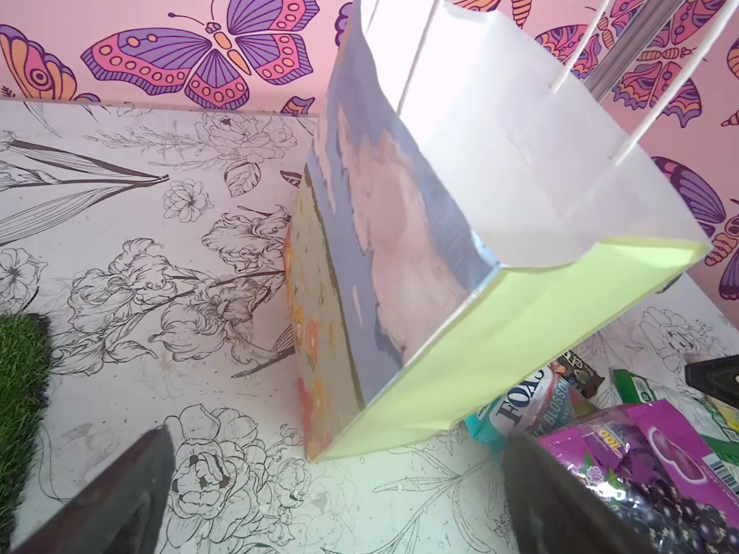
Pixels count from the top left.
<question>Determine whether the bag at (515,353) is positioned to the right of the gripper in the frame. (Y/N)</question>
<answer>Y</answer>
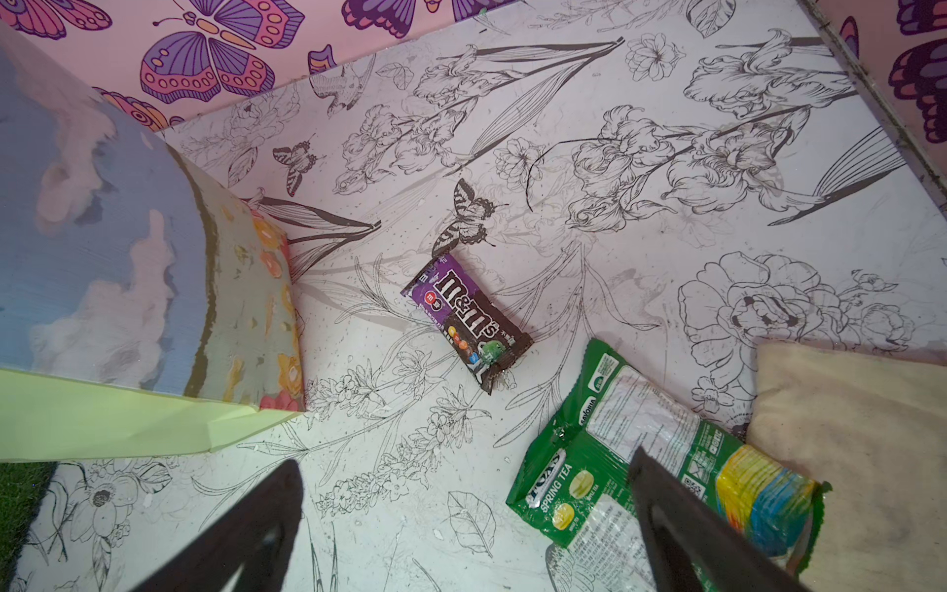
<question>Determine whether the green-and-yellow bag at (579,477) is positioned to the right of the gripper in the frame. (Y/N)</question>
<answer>Y</answer>
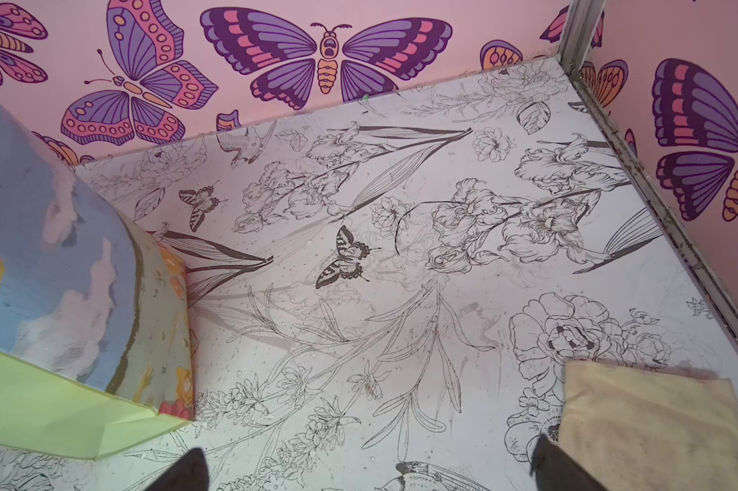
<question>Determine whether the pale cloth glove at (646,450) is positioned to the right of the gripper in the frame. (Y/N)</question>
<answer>Y</answer>
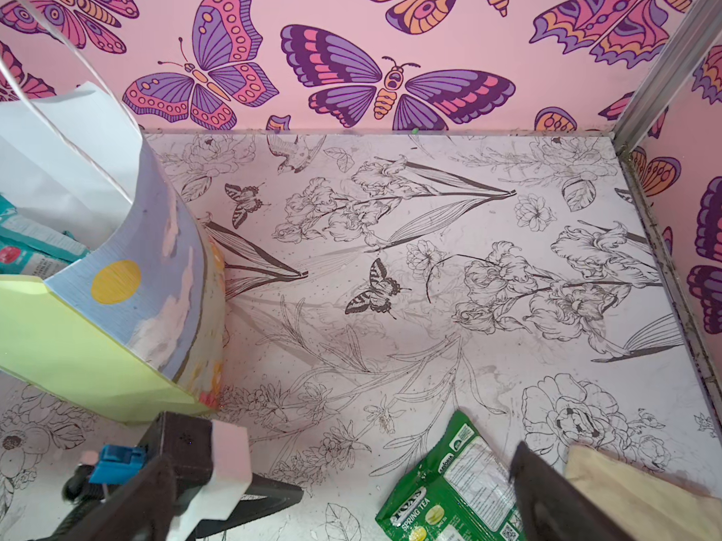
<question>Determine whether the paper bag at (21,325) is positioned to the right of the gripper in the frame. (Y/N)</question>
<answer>N</answer>
